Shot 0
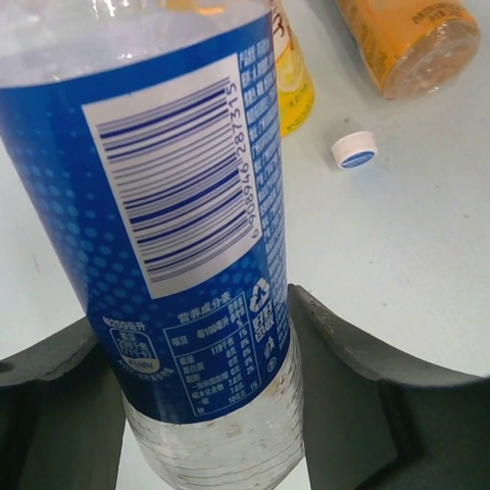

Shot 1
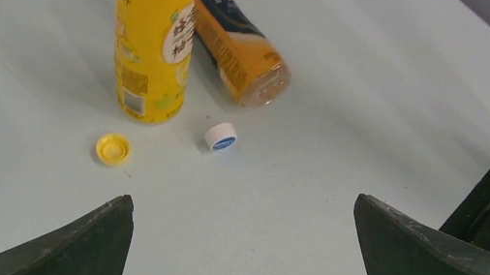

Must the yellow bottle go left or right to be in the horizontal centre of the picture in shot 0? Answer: Left.
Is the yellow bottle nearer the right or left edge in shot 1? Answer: Left.
